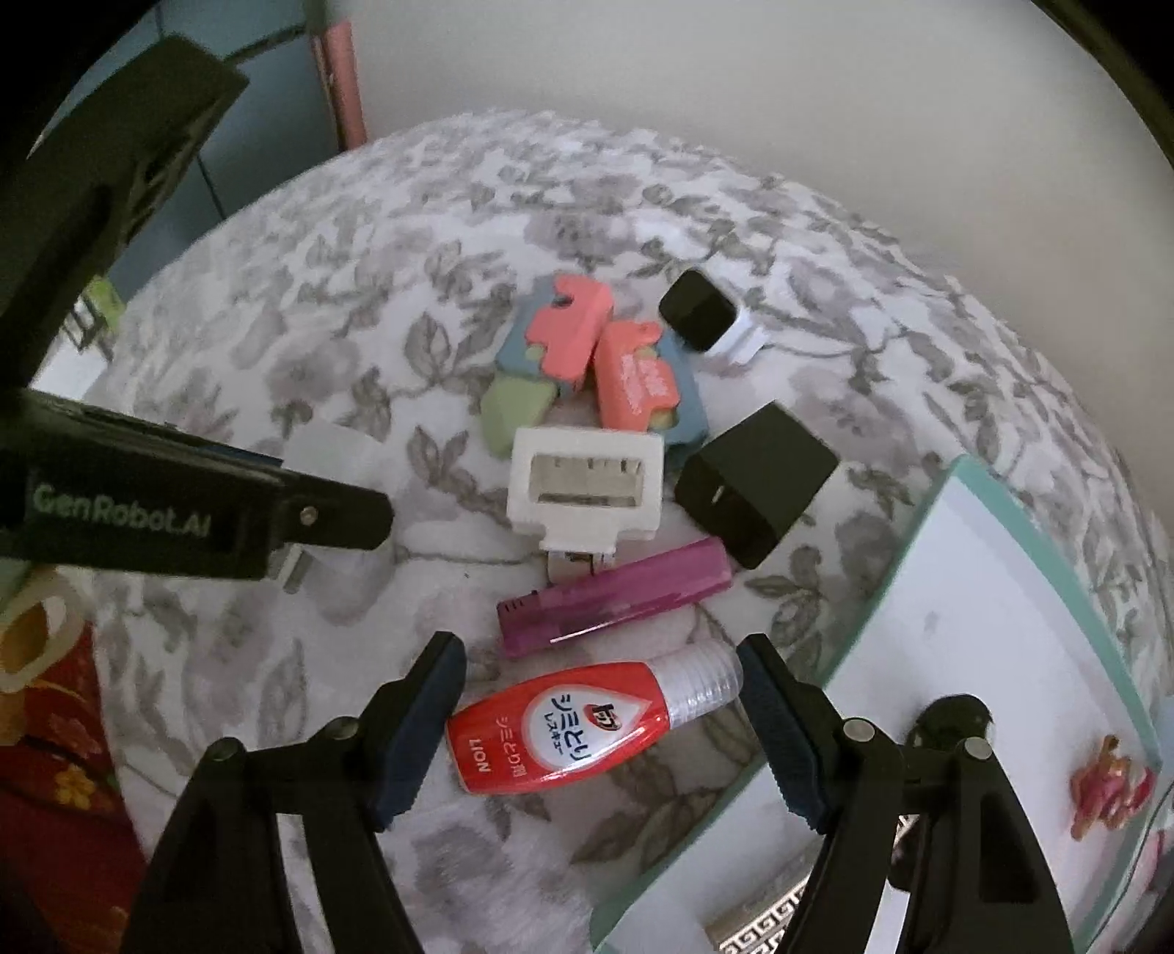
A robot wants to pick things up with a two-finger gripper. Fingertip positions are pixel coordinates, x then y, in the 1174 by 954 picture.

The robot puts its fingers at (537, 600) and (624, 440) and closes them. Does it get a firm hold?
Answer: No

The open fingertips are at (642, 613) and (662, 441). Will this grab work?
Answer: No

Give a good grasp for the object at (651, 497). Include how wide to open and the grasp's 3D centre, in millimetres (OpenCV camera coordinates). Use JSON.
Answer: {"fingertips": [[488, 506], [684, 519]], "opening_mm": 72, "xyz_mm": [-4, -2, 162]}

